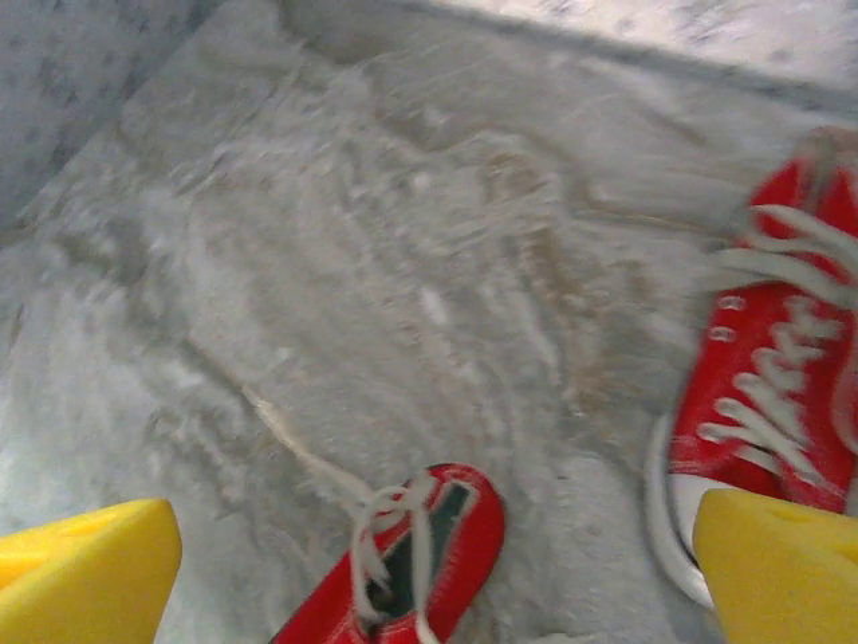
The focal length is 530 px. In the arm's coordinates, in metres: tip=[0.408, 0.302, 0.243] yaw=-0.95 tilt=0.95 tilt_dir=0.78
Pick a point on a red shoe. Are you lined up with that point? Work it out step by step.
Red shoe: at (426, 540)
Spot straight below the gripper: (526, 572)
Offset right in the image: about -0.041 m
Offset up in the image: about 0.012 m
Image right, in the arm's axes = (cos(yaw), sin(yaw)) = (cos(-0.95), sin(-0.95)) = (0.582, -0.813)
Image up, in the arm's axes = (-sin(yaw), cos(yaw)) = (0.813, 0.582)
Move = offset right * image right + offset up * image up = -0.041 * (0.582, -0.813) + 0.012 * (0.813, 0.582) = (-0.014, 0.040) m
Goal = tip + move = (0.408, 0.302) + (-0.014, 0.040) = (0.394, 0.342) m
Distance to move = sqrt((-0.014)^2 + 0.040^2) = 0.042 m
Lined up (within 0.02 m)? 0.042 >= 0.02, so no
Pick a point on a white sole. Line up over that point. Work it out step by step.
White sole: at (677, 564)
Spot straight below the gripper: (526, 572)
Offset right in the image: about 0.072 m
Offset up in the image: about 0.000 m
Image right, in the arm's axes = (cos(yaw), sin(yaw)) = (cos(-0.95), sin(-0.95)) = (0.582, -0.813)
Image up, in the arm's axes = (-sin(yaw), cos(yaw)) = (0.813, 0.582)
Move = offset right * image right + offset up * image up = 0.072 * (0.582, -0.813) + 0.000 * (0.813, 0.582) = (0.042, -0.059) m
Goal = tip + move = (0.408, 0.302) + (0.042, -0.059) = (0.450, 0.243) m
Distance to move = sqrt(0.042^2 + (-0.059)^2) = 0.072 m
Lined up before moving (within 0.02 m)? 0.072 >= 0.02, so no
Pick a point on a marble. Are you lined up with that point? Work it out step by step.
Marble: at (426, 228)
Spot straight below the gripper: (526, 572)
Offset right in the image: about -0.051 m
Offset up in the image: about 0.236 m
Image right, in the arm's axes = (cos(yaw), sin(yaw)) = (cos(-0.95), sin(-0.95)) = (0.582, -0.813)
Image up, in the arm's axes = (-sin(yaw), cos(yaw)) = (0.813, 0.582)
Move = offset right * image right + offset up * image up = -0.051 * (0.582, -0.813) + 0.236 * (0.813, 0.582) = (0.162, 0.179) m
Goal = tip + move = (0.408, 0.302) + (0.162, 0.179) = (0.570, 0.481) m
Distance to move = sqrt(0.162^2 + 0.179^2) = 0.241 m
Lined up (within 0.02 m)? 0.241 >= 0.02, so no
